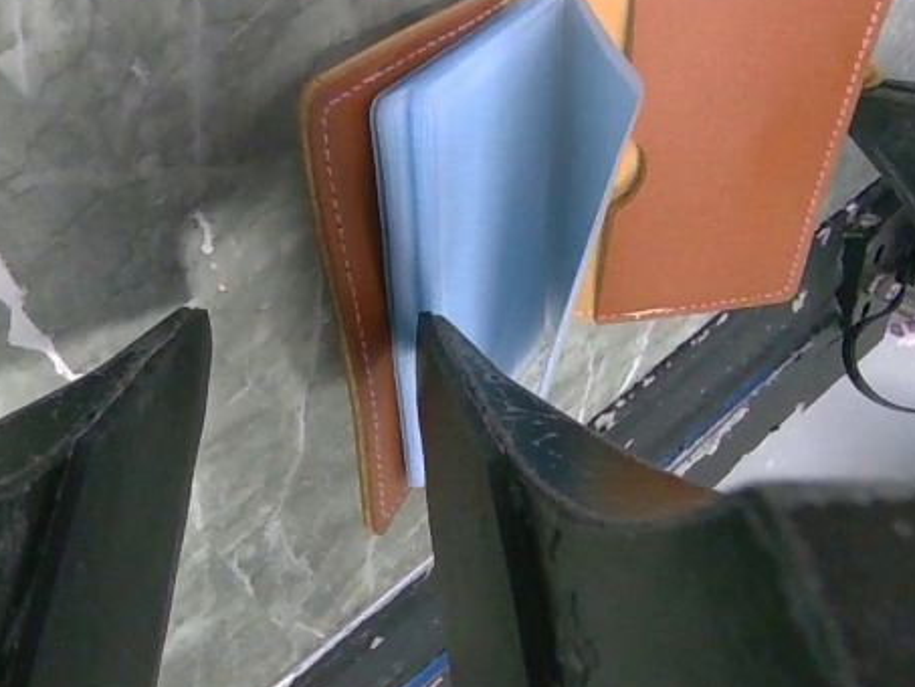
side-to-side offset of the brown leather-look bifold card holder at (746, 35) from fingertips
Measure in centimetres.
Estimate: 9cm to the right.
Tell me the along-axis distance from the gripper's tips to the brown leather-look bifold card holder. Measure in centimetres.
Around 6cm to go.
